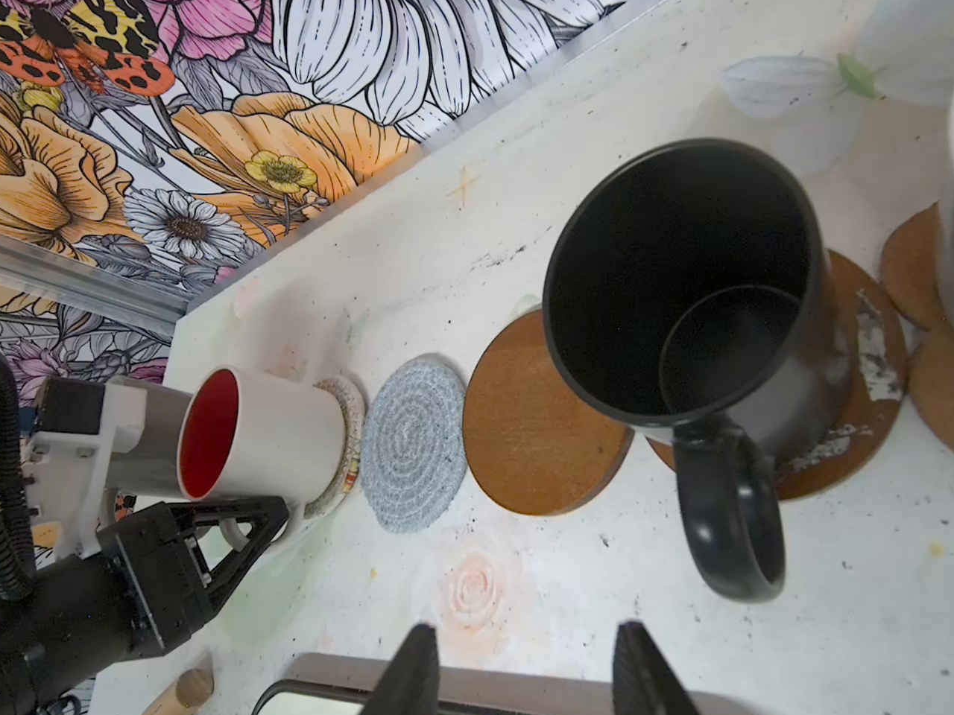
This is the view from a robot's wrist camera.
axial distance tip to the brown disc coaster at column 869, row 399 (millimeters): 98
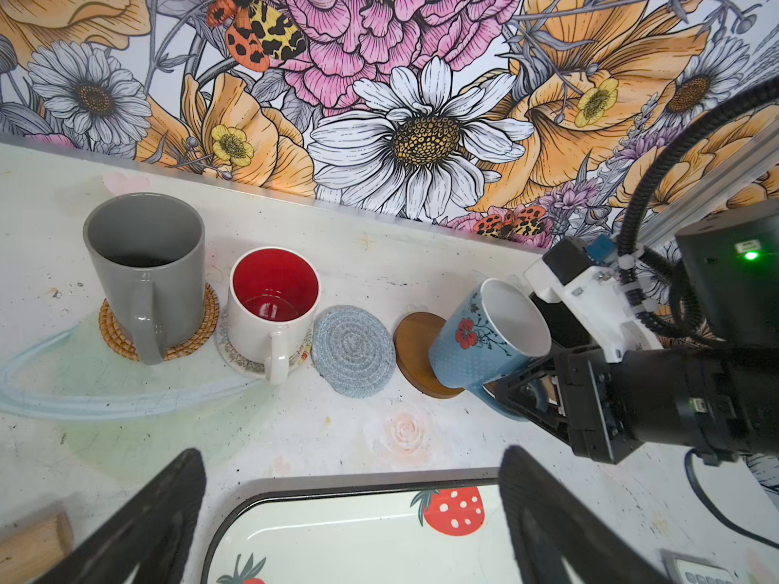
axial distance tip to the cream crochet coaster at column 232, row 356 (millimeters): 205
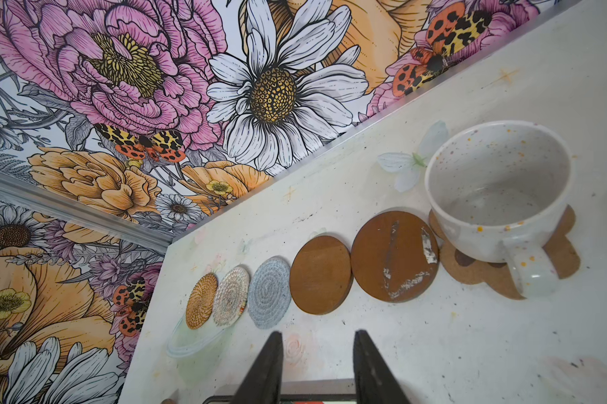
axial distance tip to the speckled mug at column 497, row 195 (millimeters): 156
